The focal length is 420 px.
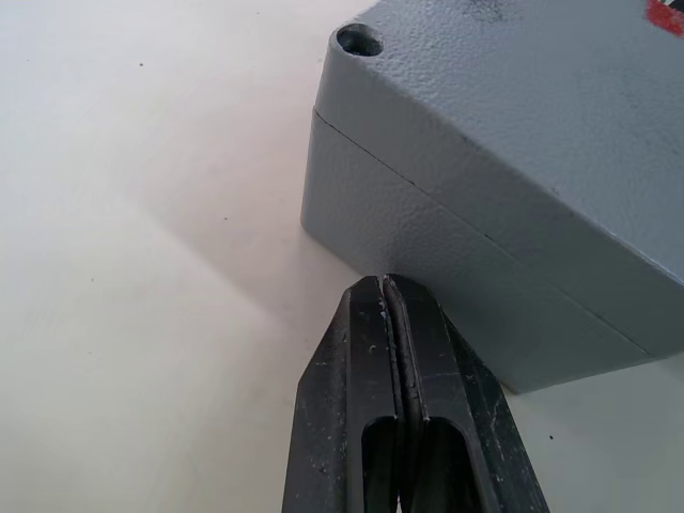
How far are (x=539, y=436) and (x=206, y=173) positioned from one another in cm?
10.8

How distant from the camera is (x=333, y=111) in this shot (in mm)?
70

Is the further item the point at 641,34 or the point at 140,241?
the point at 140,241

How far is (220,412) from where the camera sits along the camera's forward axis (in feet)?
0.298

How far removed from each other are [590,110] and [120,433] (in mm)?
107

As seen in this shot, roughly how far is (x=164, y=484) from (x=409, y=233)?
70 millimetres

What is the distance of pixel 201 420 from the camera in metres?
0.090

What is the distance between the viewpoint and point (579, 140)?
6.4 centimetres

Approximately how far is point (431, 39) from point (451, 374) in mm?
54

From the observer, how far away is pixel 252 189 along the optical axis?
115mm

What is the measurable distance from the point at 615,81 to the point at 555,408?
0.075 meters

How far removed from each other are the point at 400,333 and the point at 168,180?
0.259 ft

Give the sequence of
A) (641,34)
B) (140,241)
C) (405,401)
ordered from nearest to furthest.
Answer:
(405,401) → (641,34) → (140,241)

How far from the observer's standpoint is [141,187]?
112 millimetres

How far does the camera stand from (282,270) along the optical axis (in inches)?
4.21

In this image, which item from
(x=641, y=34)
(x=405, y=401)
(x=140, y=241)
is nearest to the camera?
(x=405, y=401)

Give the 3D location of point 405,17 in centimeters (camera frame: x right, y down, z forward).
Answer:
(1.0, -4.0, 7.0)

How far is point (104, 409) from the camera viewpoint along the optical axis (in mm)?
87

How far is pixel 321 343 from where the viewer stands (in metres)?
0.075

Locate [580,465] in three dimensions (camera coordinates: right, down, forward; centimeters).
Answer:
(5.6, 5.0, 9.8)

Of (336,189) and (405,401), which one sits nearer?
(405,401)

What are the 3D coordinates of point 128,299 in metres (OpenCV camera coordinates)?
(-0.051, 0.011, 0.099)

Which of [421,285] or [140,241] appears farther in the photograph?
[140,241]
